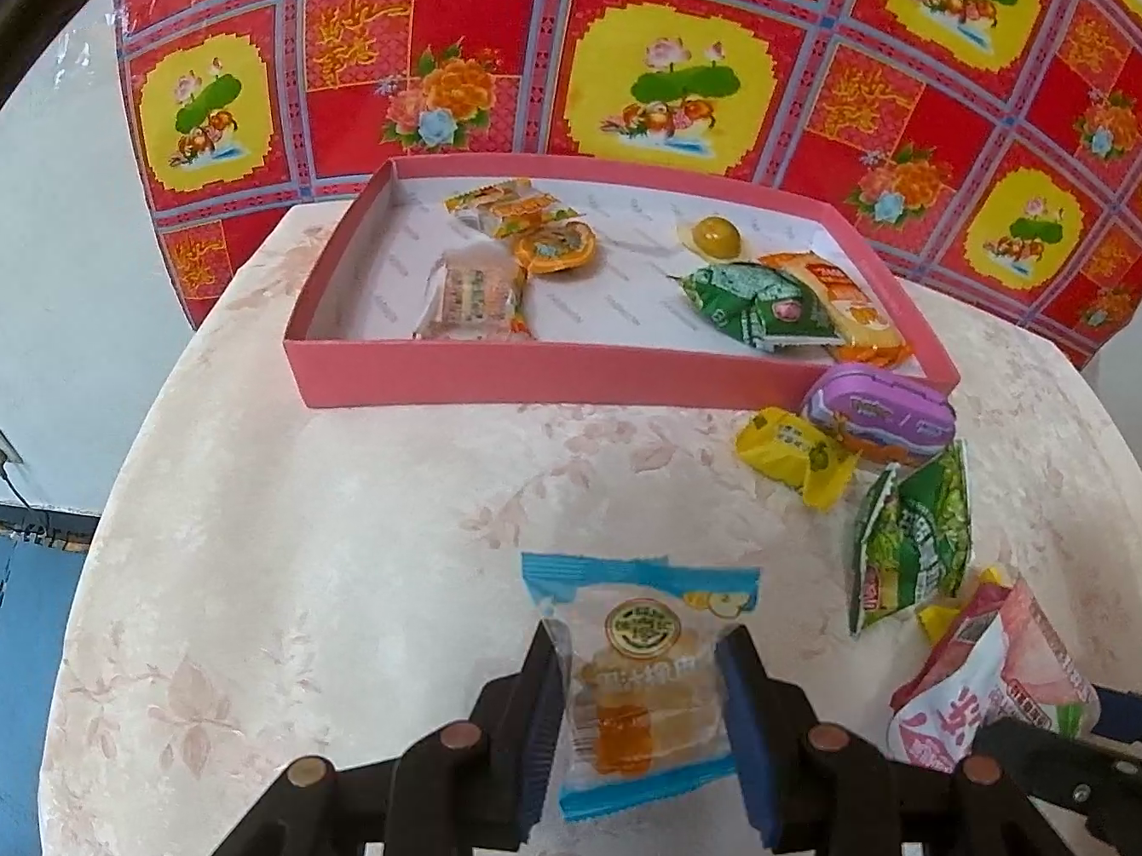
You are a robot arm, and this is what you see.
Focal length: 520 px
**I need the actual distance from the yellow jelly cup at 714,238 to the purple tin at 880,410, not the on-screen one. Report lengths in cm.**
Approx. 15.2 cm.

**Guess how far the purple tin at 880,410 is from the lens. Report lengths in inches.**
Approx. 6.5 in.

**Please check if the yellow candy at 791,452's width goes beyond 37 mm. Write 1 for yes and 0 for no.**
0

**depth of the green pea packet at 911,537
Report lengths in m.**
Approx. 0.150 m.

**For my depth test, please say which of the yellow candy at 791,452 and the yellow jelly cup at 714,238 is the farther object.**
The yellow jelly cup.

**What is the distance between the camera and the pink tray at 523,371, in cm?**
Approx. 16.9 cm.

